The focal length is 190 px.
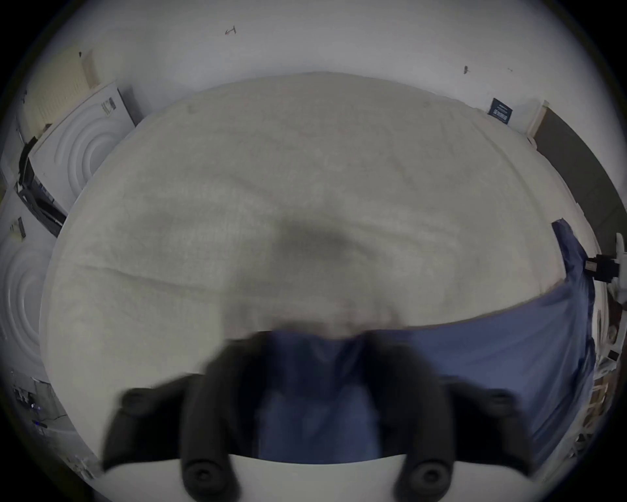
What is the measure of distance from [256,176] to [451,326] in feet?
0.715

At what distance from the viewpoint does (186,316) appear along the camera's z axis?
11.3cm

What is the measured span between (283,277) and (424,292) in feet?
0.332

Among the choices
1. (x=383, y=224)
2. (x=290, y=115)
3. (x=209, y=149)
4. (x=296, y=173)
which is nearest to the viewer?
(x=383, y=224)

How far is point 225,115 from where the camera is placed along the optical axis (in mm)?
259

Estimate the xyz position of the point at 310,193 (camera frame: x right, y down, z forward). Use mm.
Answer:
(-3, -50, 156)

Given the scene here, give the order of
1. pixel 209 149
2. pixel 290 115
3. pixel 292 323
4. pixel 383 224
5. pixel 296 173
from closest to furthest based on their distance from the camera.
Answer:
pixel 292 323
pixel 383 224
pixel 296 173
pixel 209 149
pixel 290 115

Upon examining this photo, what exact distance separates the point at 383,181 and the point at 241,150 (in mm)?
166

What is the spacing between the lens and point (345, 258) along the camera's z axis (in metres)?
0.130

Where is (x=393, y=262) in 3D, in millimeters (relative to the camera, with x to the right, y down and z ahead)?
(58, 8, 128)

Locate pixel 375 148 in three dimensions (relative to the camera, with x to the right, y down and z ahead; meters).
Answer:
(0.071, -0.120, 0.189)

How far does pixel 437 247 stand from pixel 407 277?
0.140ft

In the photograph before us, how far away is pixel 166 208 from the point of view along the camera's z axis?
158mm

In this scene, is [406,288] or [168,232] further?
[168,232]

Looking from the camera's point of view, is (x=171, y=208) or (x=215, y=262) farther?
(x=171, y=208)

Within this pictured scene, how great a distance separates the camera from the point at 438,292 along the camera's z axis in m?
0.117

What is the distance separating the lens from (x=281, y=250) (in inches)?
5.26

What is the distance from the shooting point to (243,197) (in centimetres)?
15.7

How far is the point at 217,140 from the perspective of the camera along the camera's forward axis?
0.211 metres

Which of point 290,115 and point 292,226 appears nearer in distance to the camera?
point 292,226

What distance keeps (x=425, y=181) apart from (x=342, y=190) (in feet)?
0.310

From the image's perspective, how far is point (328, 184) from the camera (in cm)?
16.1

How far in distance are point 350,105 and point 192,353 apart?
0.402m
